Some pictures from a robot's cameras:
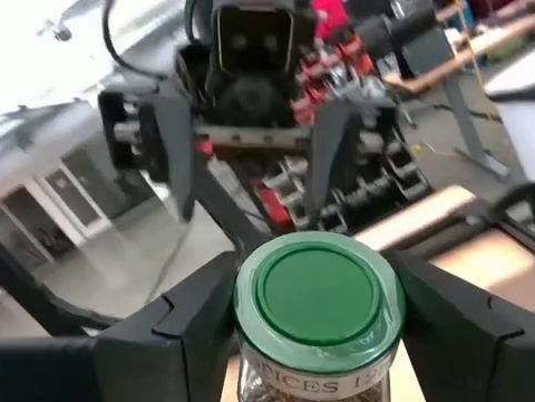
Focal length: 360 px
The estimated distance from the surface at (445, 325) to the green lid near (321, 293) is 1.1 inches.
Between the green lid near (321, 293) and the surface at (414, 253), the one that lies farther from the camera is the surface at (414, 253).
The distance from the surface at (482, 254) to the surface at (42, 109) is 197.9 inches.
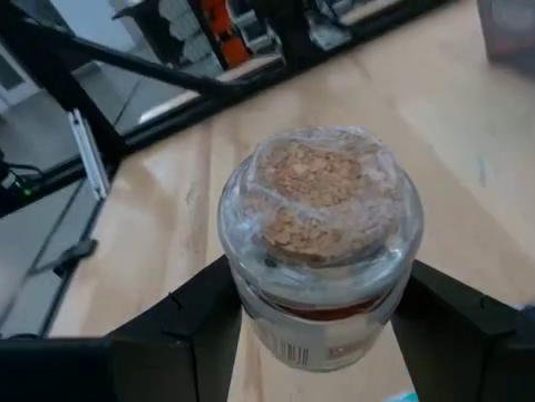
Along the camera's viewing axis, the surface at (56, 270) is 18.3 inches out.
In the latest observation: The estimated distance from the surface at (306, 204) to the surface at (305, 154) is 0.5 inches.
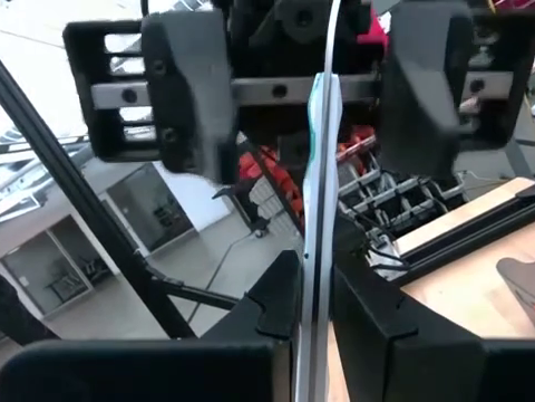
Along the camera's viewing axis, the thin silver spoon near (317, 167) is 4.0 inches out.
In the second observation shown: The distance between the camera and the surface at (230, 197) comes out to 2.9 inches.
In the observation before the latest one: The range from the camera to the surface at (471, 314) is 2.6 inches.
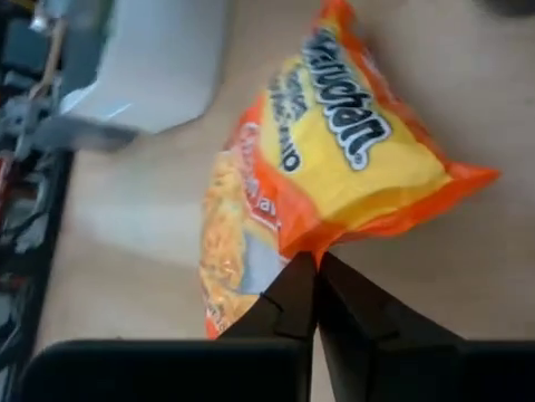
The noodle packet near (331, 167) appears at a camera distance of 4.6 inches.
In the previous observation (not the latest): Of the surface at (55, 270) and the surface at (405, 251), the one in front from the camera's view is the surface at (405, 251).
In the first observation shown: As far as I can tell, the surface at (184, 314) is 2.7 inches from the camera.
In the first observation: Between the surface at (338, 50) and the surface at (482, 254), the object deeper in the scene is the surface at (338, 50).
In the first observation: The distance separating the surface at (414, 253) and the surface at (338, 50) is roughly 65.6 inches.
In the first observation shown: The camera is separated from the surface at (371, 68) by 80.2 inches.
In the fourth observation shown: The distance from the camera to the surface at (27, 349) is 23.4 inches.
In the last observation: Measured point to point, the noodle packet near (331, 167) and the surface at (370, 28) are 3.9 inches apart.
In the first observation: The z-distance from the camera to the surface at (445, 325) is 2.9 inches.
